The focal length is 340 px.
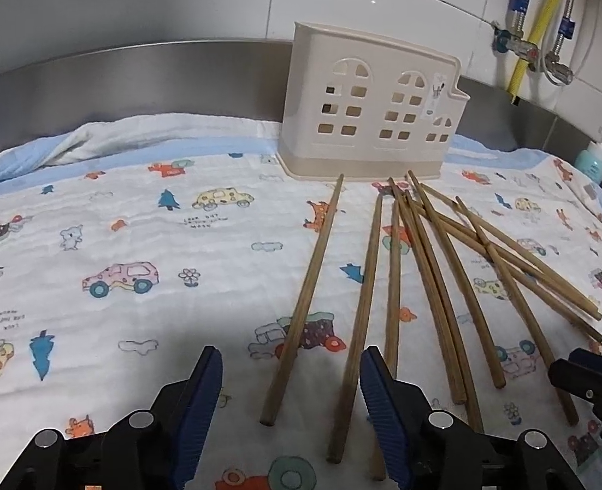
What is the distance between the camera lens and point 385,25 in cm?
36.9

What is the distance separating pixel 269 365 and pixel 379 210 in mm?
177

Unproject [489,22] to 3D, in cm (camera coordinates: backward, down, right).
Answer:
(-39.4, -36.6, 30.5)

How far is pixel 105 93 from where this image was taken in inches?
11.41

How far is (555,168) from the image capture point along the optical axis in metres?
0.495

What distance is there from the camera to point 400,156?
330mm

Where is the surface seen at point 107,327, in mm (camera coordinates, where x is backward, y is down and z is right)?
(-164, 45, -109)

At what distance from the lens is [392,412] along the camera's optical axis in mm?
76

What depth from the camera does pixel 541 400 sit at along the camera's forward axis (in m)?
0.166

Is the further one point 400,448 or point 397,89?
point 397,89

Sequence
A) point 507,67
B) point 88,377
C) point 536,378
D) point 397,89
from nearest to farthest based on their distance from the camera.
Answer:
point 88,377
point 536,378
point 397,89
point 507,67

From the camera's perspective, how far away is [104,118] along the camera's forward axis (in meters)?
0.307

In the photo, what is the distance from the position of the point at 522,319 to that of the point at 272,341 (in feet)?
0.641

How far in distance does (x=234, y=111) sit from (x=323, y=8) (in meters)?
0.171

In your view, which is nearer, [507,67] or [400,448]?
[400,448]

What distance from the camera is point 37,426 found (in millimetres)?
110
